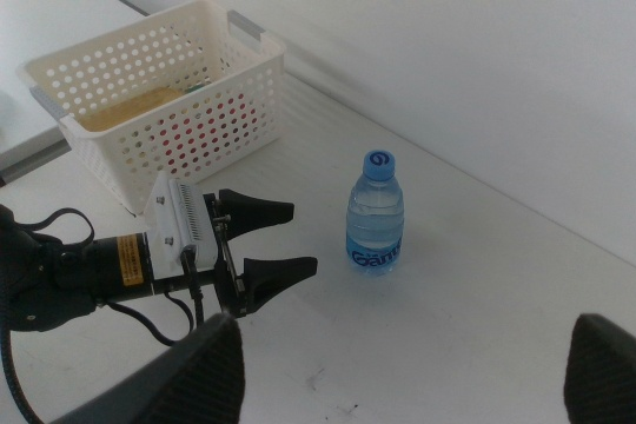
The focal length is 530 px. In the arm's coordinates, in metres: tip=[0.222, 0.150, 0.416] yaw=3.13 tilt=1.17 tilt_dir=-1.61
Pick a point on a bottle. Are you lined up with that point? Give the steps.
Bottle: pixel (376, 212)
Spot straight below the gripper: below the picture
Error right in the picture ≈ 0.012 m
Error up in the picture ≈ 0.339 m
Picture right, in the arm's axes = (cos(yaw), sin(yaw)) = (cos(3.13), sin(3.13)) = (-1.000, 0.012)
Picture up, in the arm's axes = (-sin(yaw), cos(yaw)) = (-0.012, -1.000)
Move = error right * picture right + error up * picture up = 0.012 * (-1.000, 0.012) + 0.339 * (-0.012, -1.000) = (-0.016, -0.339) m
Target = tip + move = (0.222, 0.150) + (-0.016, -0.339) = (0.206, -0.189) m
Distance to move = sqrt((-0.016)^2 + (-0.339)^2) = 0.339 m
Lined up (within 0.02 m)? 0.339 >= 0.02, so no
